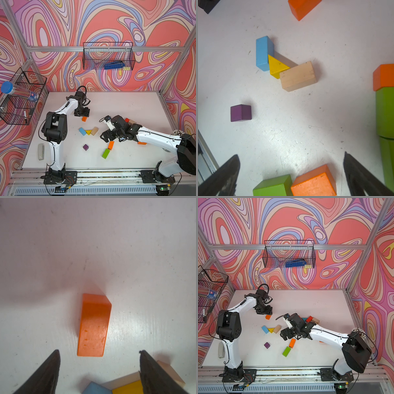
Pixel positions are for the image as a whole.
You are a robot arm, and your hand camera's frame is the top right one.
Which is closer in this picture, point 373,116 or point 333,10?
point 373,116

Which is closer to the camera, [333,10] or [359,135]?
[359,135]

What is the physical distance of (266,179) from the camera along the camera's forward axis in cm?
21.2

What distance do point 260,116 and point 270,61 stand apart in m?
0.109

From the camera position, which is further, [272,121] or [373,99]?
[272,121]

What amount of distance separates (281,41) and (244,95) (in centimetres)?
14.5

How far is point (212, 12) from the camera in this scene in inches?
13.61

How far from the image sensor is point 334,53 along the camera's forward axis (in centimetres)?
20.9

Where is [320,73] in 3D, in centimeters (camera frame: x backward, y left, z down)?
(-21.1, -4.6, -4.4)

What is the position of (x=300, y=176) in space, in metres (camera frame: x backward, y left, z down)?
(-0.191, -0.007, 0.126)

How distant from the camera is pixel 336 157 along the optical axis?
0.598 ft

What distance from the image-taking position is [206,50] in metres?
0.325

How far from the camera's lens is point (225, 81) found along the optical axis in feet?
0.924

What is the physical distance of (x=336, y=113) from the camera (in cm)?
19.2

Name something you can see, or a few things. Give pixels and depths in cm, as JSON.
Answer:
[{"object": "green brick", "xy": [272, 185], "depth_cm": 17.7}]

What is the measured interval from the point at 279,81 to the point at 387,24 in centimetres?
21.2

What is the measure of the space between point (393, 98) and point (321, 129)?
0.109m

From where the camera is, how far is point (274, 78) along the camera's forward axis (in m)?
0.240
